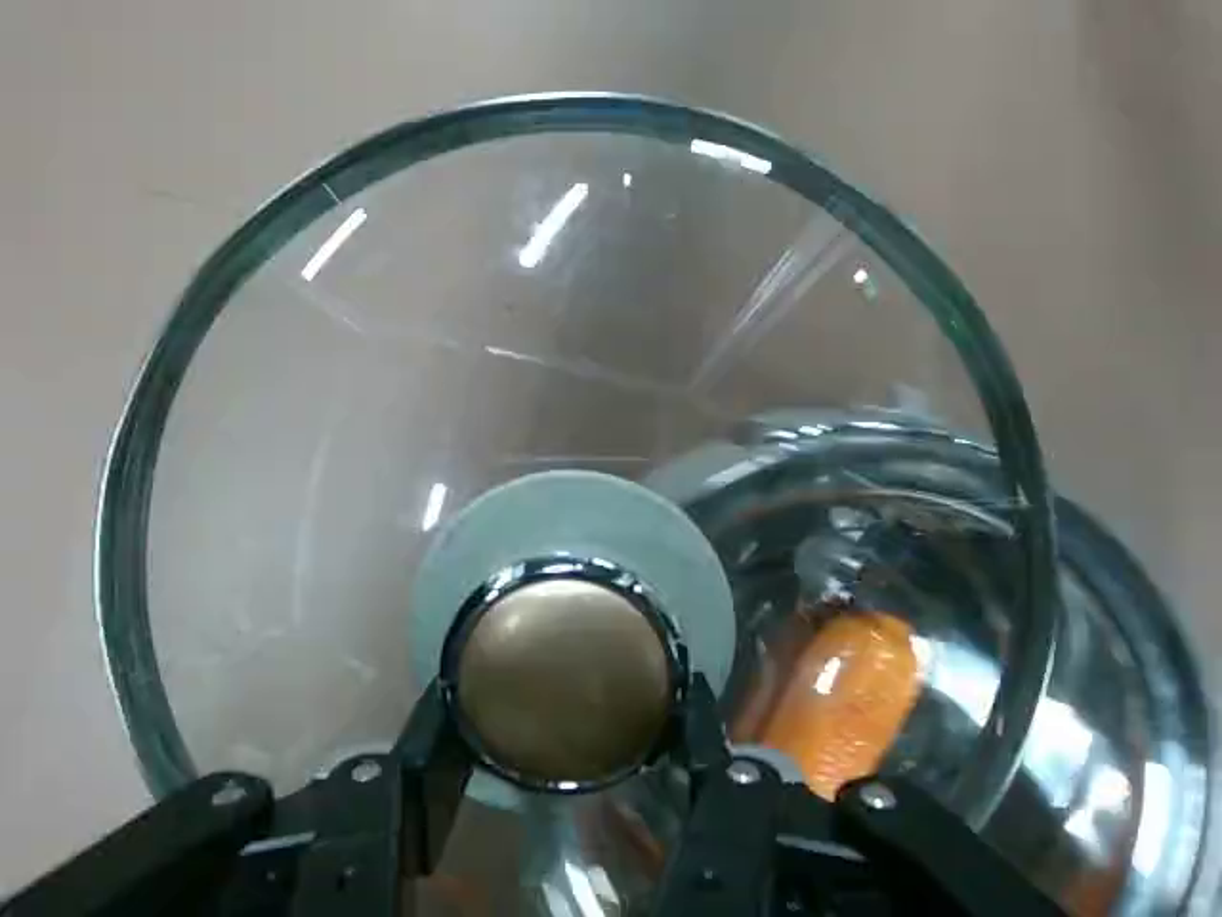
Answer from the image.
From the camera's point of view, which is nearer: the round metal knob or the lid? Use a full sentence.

Of the round metal knob and the lid, the shallower in depth is the round metal knob.

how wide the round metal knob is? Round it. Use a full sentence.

To fit around the round metal knob, the fingers should spread 4 cm.

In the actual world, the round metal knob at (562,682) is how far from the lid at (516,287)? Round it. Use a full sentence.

The actual distance between the round metal knob at (562,682) and the lid at (516,287) is close to 26 cm.

